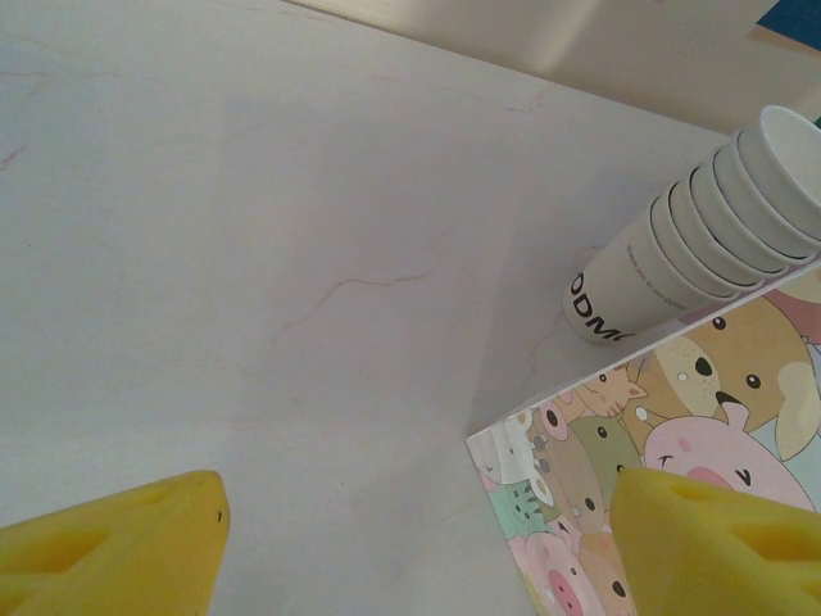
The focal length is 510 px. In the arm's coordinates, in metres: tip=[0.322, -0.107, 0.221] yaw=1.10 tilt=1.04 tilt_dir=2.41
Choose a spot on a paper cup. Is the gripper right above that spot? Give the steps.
Paper cup: at (779, 148)
Going straight down, the gripper lands at: (259, 565)
Offset right in the image ≈ 0.230 m
Offset up in the image ≈ 0.205 m
Image right, in the arm's axes = (cos(yaw), sin(yaw)) = (cos(1.10), sin(1.10)) = (0.454, 0.891)
Image up, in the arm's axes = (-sin(yaw), cos(yaw)) = (-0.891, 0.454)
Move = offset right × image right + offset up × image up = 0.230 × (0.454, 0.891) + 0.205 × (-0.891, 0.454) = (-0.078, 0.298) m
New position = tip + move = (0.322, -0.107) + (-0.078, 0.298) = (0.244, 0.191) m
Length of the move = √((-0.078)² + 0.298²) = 0.308 m
Lined up (within 0.02 m)? 0.308 ≥ 0.02, so no
